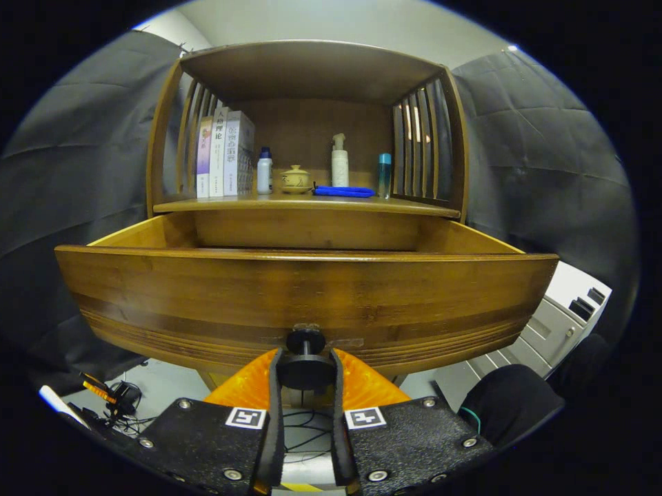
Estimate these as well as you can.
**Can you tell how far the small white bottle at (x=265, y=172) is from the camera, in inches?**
approx. 19.7 inches

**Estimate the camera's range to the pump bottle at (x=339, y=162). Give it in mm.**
approx. 551 millimetres

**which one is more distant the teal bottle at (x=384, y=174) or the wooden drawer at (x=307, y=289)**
the teal bottle

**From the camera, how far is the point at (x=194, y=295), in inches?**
approx. 5.5 inches

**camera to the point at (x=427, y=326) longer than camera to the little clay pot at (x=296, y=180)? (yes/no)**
no

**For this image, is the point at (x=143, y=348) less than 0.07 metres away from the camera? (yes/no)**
no

